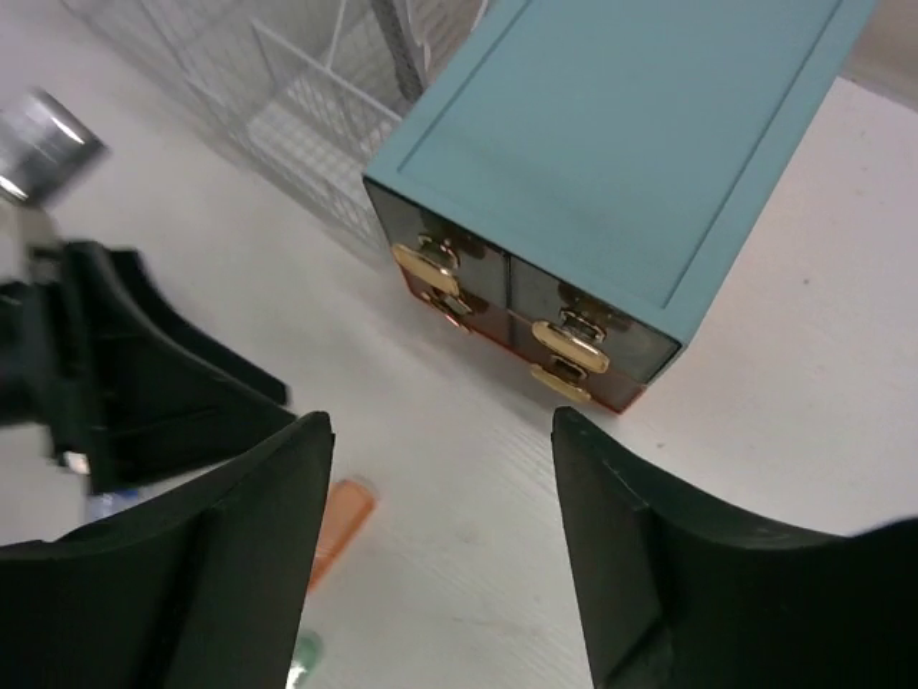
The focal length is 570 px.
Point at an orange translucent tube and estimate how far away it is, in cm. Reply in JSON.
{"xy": [349, 505], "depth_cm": 34.6}
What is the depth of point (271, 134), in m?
0.457
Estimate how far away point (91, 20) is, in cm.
51.4
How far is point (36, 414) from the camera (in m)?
0.240
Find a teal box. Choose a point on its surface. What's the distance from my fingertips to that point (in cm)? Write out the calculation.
Where the fingertips would meet: at (441, 422), depth ≈ 14.9 cm
Teal box: at (604, 144), depth ≈ 25.8 cm
Ahead = object depth − fingertip depth = 25.8 − 14.9 = 10.9 cm
Right of the fingertips ≈ 7.0 cm
Down from the fingertips ≈ -11.2 cm
Straight-line distance = √(ahead² + right² + down²) = √(10.9² + 7.0² + (-11.2)²) = 17.1 cm
